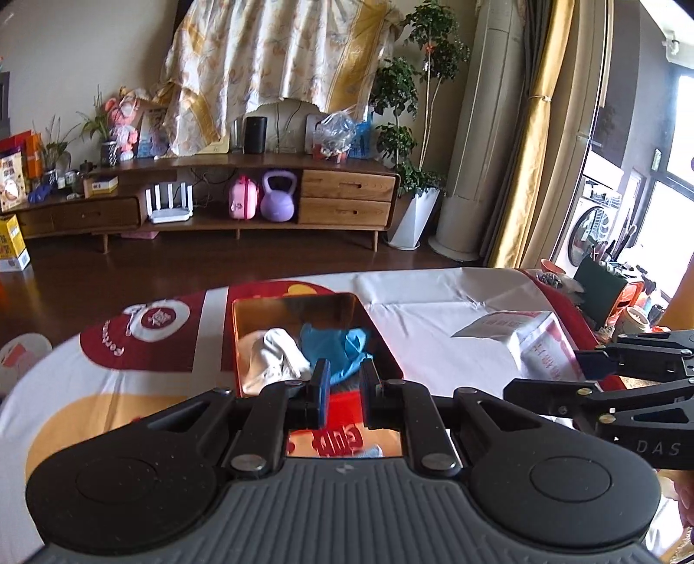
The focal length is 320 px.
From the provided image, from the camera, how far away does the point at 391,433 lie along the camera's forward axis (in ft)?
1.146

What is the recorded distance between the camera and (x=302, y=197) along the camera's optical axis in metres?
1.584

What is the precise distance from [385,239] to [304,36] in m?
1.302

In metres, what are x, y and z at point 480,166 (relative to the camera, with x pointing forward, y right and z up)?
(1.648, 0.785, 0.697)

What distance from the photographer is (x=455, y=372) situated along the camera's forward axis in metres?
0.450

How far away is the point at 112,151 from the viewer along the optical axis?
126.1 centimetres

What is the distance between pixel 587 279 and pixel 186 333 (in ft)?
2.696

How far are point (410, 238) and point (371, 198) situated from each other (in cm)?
39.3

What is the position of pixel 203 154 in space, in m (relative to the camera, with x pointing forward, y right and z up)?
(1.540, -0.756, 0.729)

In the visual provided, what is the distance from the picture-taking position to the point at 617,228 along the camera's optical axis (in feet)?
6.071

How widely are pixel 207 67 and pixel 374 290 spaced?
150.8 centimetres

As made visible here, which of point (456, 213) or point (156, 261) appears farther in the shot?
point (456, 213)

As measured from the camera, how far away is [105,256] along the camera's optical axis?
1430 mm

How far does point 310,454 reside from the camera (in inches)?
12.42

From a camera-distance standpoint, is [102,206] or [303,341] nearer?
[303,341]

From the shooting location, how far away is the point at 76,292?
1169 mm

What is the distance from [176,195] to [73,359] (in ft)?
4.819

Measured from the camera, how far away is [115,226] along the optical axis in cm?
136.6

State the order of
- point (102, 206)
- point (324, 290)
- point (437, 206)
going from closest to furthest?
point (324, 290) < point (102, 206) < point (437, 206)

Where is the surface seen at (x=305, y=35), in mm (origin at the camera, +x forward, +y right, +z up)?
(1300, -197, 1312)

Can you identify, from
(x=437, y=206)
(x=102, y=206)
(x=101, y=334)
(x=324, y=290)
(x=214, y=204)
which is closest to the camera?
(x=101, y=334)

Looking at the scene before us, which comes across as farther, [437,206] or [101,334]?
[437,206]

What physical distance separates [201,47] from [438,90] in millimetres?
1316
